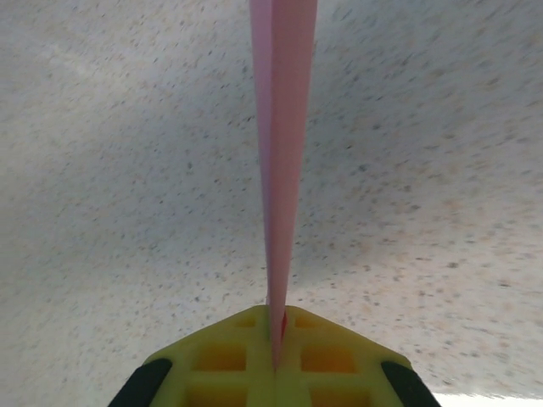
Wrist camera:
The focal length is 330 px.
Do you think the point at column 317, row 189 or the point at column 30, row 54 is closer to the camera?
The point at column 317, row 189.
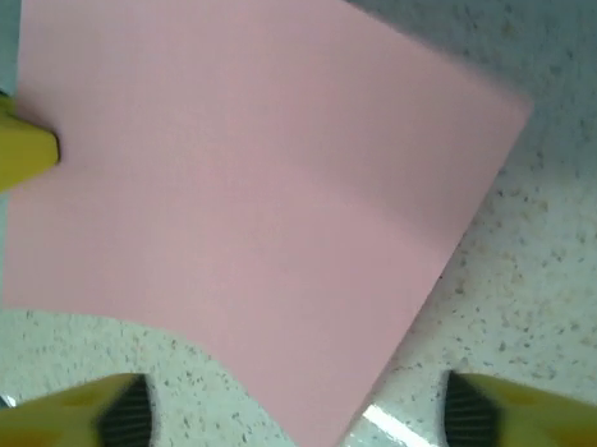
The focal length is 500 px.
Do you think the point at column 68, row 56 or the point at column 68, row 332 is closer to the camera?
The point at column 68, row 56.
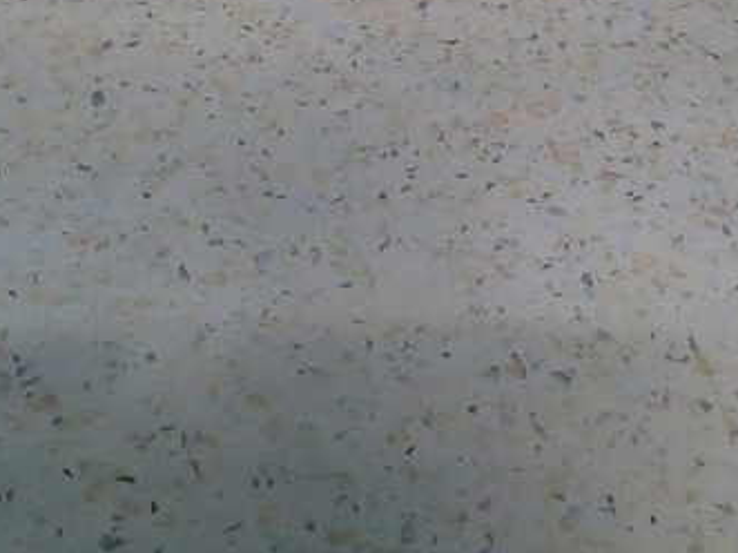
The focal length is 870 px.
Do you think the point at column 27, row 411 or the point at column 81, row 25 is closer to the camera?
The point at column 27, row 411.
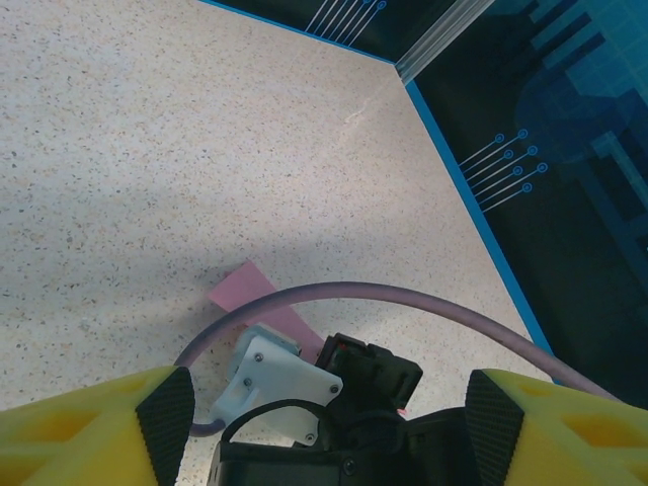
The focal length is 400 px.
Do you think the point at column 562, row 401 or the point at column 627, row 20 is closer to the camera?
The point at column 562, row 401.
